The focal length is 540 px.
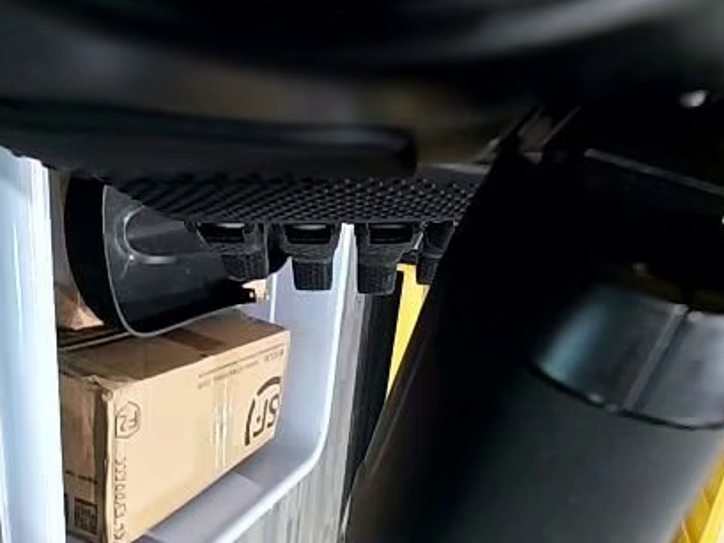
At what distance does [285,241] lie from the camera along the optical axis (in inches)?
5.42

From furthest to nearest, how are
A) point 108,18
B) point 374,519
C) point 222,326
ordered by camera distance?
point 222,326 > point 374,519 > point 108,18

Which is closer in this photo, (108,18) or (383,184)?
(108,18)

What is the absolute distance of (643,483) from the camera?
6.1cm

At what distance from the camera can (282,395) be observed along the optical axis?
0.615 meters

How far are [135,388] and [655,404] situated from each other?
0.406 metres

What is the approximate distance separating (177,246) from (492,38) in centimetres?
42.0

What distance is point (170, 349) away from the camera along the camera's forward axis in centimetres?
45.9

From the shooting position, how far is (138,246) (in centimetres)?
41.1

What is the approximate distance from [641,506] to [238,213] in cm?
7.3

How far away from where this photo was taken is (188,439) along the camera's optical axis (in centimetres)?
46.0

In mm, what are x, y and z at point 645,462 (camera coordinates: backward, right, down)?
(-60, 32, 22)

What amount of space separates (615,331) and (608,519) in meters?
0.025

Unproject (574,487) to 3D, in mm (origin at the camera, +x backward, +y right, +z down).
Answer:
(-62, 25, 26)

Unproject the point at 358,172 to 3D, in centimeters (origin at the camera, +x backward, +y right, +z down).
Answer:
(-6.5, 0.0, -1.2)

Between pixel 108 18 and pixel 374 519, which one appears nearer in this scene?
pixel 108 18

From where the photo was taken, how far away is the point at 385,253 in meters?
0.139

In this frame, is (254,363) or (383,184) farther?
(254,363)

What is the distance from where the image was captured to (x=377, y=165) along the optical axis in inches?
2.51

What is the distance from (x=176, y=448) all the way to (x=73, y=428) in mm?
87

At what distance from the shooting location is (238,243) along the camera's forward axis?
0.400 ft

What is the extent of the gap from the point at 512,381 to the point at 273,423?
578 mm

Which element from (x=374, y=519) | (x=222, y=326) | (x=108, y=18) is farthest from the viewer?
(x=222, y=326)
